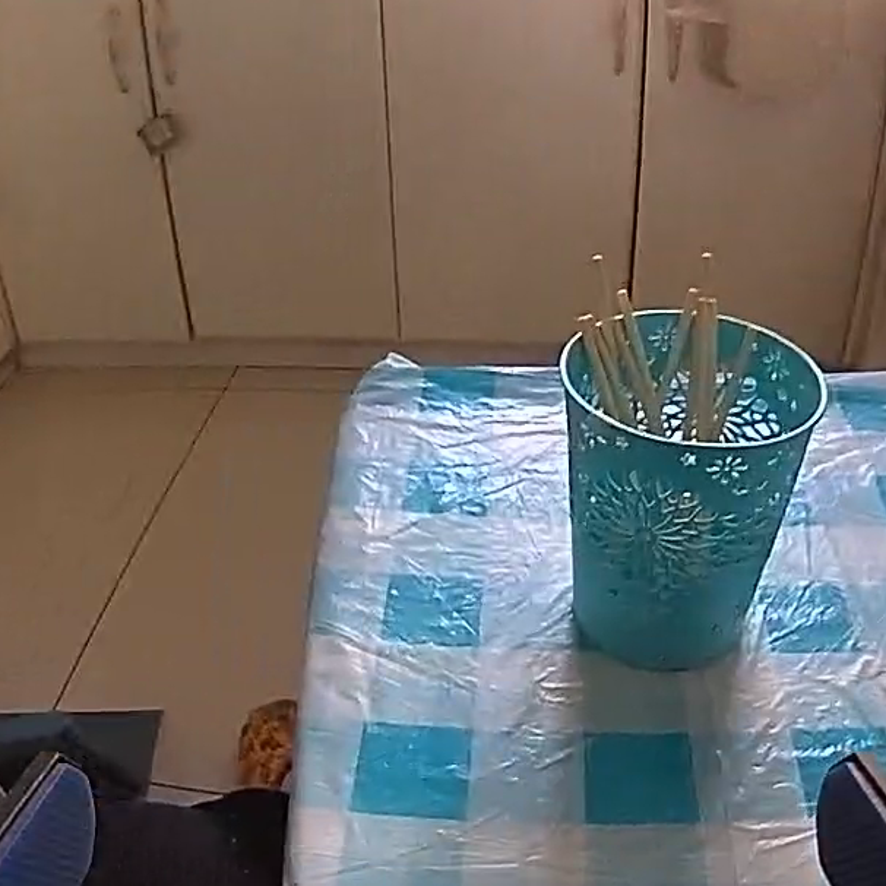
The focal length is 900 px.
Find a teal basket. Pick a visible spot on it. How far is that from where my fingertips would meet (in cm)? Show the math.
Where the fingertips would meet: at (447, 741), depth ≈ 13.1 cm
Teal basket: at (671, 525), depth ≈ 41.1 cm
Ahead = object depth − fingertip depth = 41.1 − 13.1 = 28.0 cm
Right of the fingertips ≈ 10.4 cm
Down from the fingertips ≈ -2.6 cm
Distance = √(ahead² + right² + down²) = √(28.0² + 10.4² + (-2.6)²) = 30.0 cm
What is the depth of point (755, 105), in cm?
116.3
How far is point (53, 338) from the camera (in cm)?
154.9
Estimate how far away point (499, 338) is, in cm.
147.6
